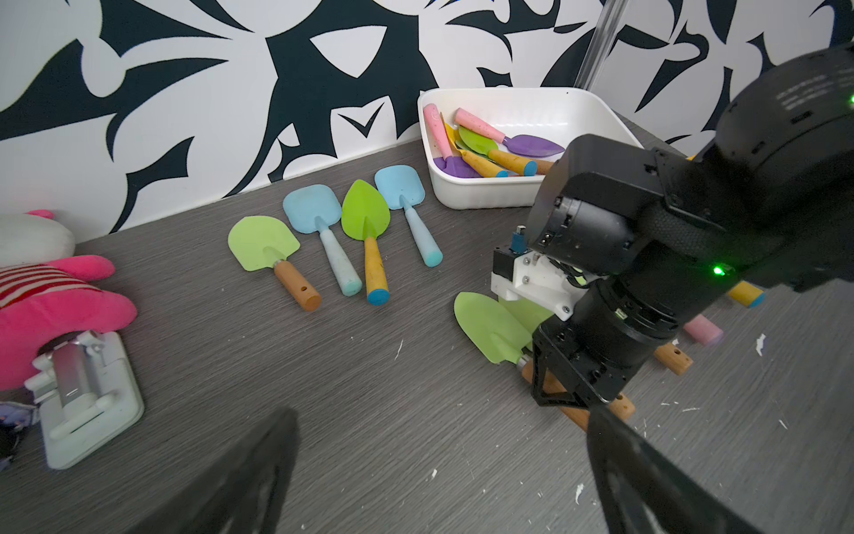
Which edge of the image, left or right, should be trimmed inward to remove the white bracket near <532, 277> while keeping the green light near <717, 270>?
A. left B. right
A
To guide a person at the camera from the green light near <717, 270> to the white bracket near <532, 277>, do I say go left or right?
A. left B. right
A
